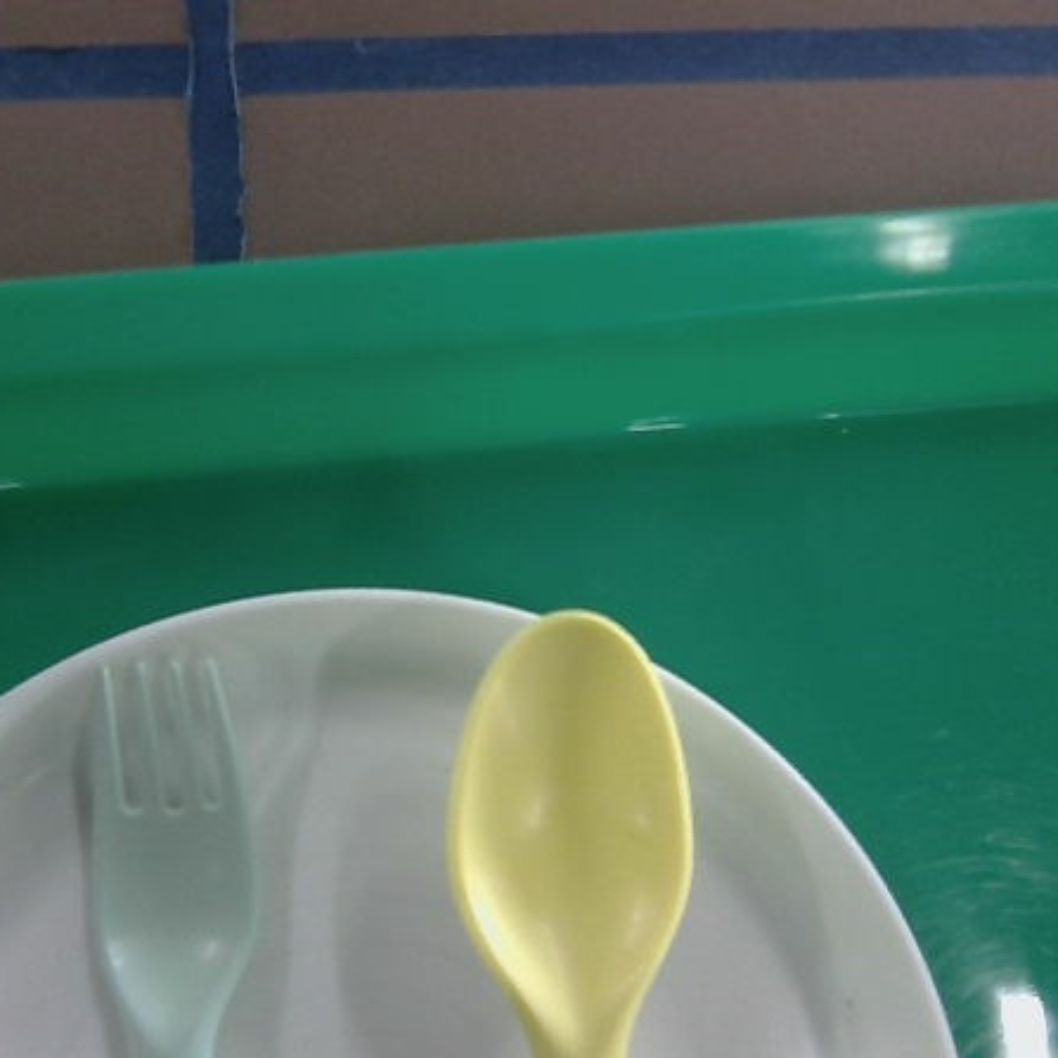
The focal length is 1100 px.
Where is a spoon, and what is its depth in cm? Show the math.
Pixel: (566, 803)
Edges: (450, 873), (689, 873)
Apparent span = 689 − 450 = 239 px
Real span ≈ 3.3 cm
Distance from the camera = focal length × real span ÷ apparent span = 1100 × 3.3 ÷ 239 = 15.2 cm
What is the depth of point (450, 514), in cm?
19.2
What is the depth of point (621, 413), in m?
0.192
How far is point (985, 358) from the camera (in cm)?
19.1
